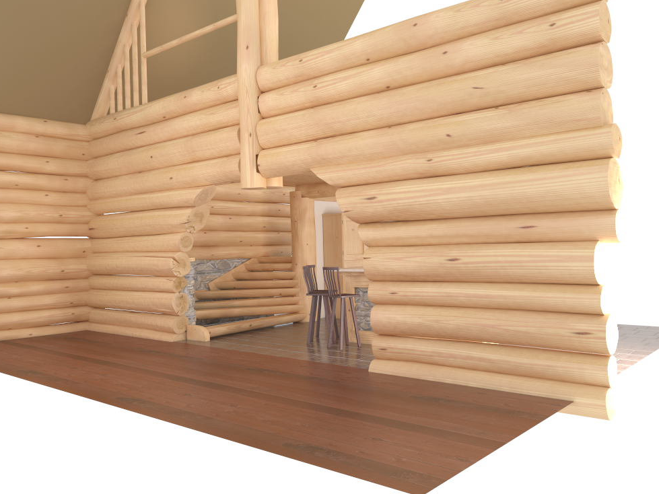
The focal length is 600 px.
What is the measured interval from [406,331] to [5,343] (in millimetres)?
7874

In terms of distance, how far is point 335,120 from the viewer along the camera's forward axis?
324 inches

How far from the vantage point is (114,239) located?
1227 cm

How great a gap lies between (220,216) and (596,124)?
8.81 metres

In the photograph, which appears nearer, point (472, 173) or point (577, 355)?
point (577, 355)

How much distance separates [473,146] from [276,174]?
3317mm

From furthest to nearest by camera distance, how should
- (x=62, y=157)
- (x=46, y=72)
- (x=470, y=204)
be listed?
(x=62, y=157) → (x=46, y=72) → (x=470, y=204)

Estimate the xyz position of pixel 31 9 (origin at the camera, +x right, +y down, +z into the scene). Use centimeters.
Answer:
(-533, -424, 1066)

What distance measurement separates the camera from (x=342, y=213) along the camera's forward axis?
47.6 ft

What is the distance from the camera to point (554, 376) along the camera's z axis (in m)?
6.32

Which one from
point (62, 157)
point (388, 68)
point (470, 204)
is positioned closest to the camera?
point (470, 204)

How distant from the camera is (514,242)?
6758 mm

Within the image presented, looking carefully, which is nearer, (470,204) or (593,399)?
(593,399)

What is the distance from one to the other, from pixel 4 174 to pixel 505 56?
9488 mm

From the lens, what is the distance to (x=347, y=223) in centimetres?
1373

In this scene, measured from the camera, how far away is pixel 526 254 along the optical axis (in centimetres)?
647

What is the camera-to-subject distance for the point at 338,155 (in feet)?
26.9

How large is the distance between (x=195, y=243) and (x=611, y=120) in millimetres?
8705

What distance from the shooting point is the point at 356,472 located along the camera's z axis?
4315mm

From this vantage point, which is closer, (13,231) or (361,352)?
(361,352)

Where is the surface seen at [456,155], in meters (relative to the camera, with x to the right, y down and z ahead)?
(1.50, -1.08, 7.06)

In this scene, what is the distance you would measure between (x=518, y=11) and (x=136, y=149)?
7.66 m

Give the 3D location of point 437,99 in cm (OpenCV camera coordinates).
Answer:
(130, -176, 717)
